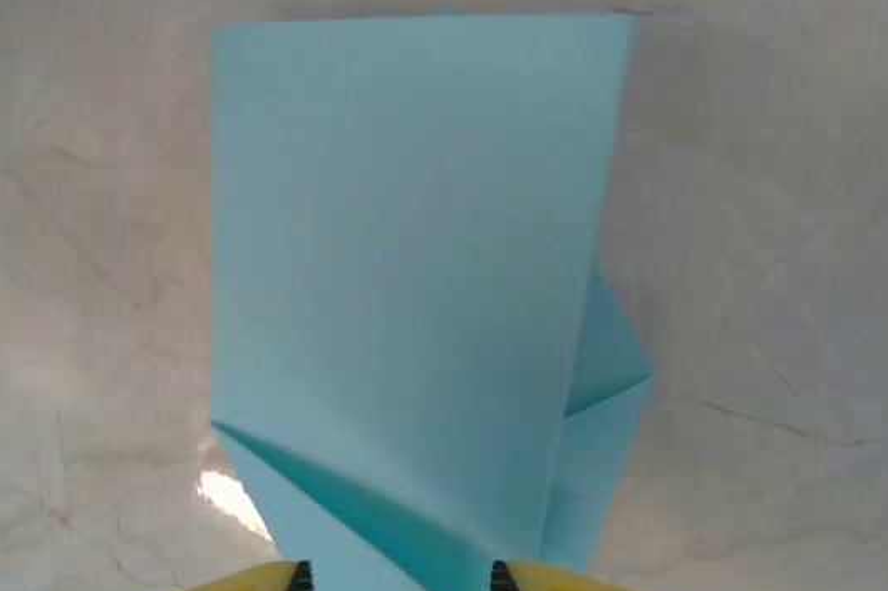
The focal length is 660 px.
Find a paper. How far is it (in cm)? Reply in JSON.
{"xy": [399, 277], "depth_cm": 14.8}
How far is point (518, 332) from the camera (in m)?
0.139
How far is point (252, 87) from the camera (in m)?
0.162
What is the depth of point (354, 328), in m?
0.154
